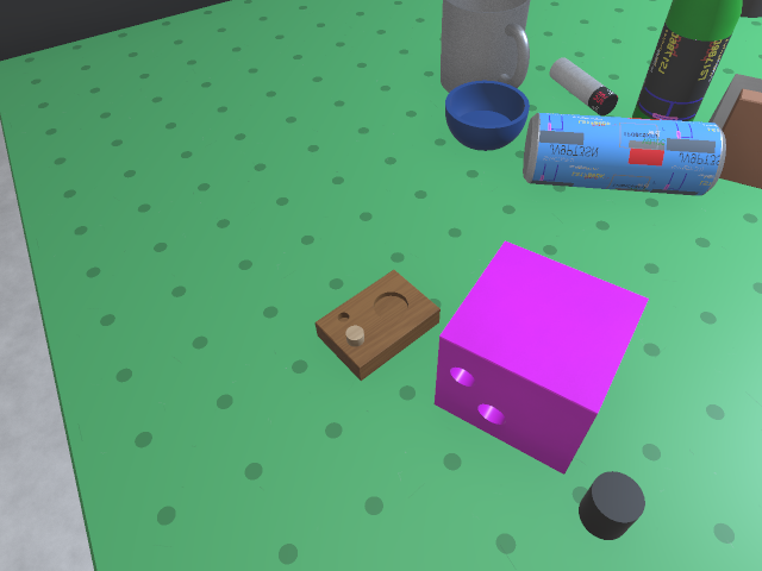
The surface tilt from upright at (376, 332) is 90°.
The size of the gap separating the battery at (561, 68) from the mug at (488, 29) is 3.0 cm.
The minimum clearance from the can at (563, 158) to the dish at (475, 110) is 1.1 cm.
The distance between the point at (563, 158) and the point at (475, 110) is 12.5 cm.
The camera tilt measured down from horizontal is 51°.
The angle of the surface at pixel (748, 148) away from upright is 0°.
